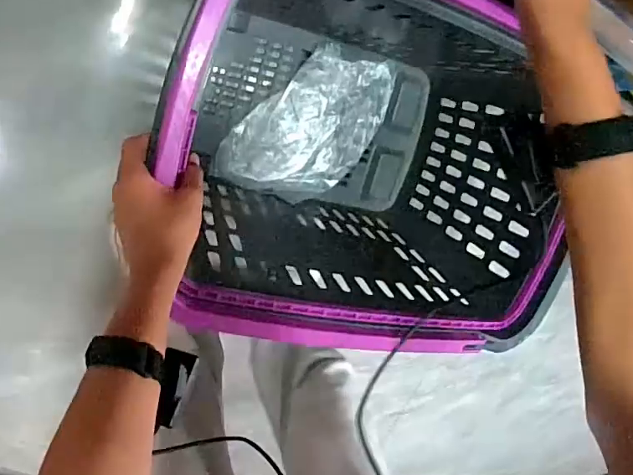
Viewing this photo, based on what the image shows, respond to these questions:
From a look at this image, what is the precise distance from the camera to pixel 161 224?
0.439m

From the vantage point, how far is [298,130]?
36.37 inches

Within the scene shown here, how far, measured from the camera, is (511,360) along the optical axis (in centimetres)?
148.8

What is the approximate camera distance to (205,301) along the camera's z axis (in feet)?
1.767

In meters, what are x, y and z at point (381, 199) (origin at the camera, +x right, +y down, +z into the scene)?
(0.132, -0.075, 1.045)

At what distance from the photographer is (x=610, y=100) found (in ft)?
0.901

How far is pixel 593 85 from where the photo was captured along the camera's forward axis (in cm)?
27.5

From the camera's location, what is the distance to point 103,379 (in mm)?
349

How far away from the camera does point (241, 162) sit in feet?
3.002

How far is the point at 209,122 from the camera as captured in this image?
876mm
